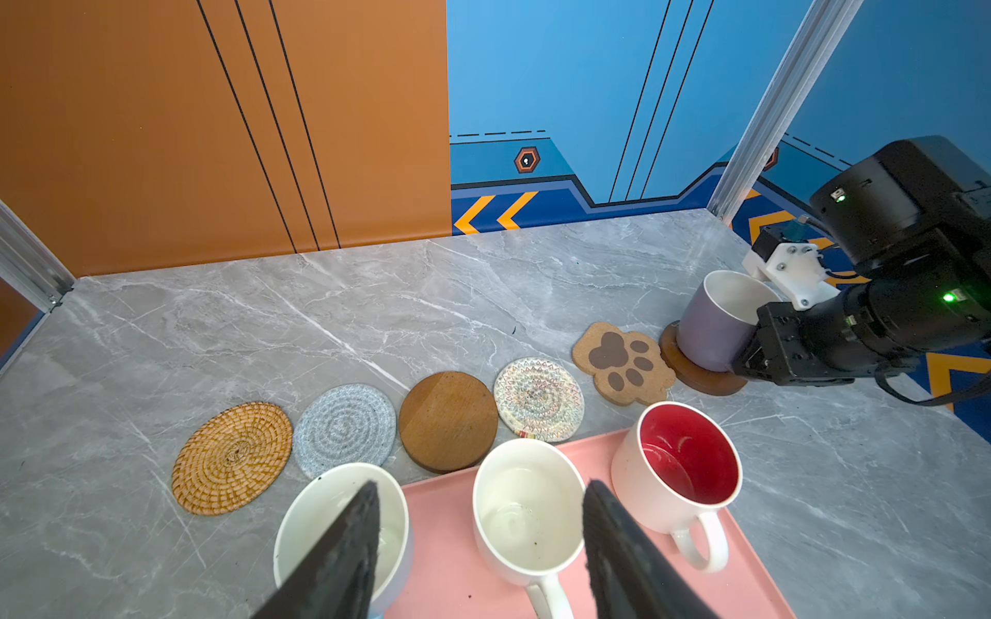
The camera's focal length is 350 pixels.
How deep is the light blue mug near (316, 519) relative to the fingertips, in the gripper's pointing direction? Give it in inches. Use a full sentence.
The forward offset of the light blue mug near (316, 519) from the gripper's fingertips along the gripper's pointing direction is 3.8 in.
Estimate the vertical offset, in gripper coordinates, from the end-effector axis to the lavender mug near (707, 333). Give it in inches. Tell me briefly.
Shift 4.7 in down.
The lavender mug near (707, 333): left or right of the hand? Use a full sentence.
To center on the lavender mug near (707, 333), the arm must translate right.
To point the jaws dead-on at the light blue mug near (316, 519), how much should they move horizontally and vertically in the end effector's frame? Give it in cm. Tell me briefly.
The gripper should go 11.7 cm left and 15.1 cm down.
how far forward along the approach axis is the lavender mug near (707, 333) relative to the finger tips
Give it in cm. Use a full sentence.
Projected onto the approach axis, the distance from the fingertips to the lavender mug near (707, 333) comes to 27.9 cm.
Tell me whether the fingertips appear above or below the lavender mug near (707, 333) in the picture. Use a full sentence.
In the picture, the fingertips are below the lavender mug near (707, 333).
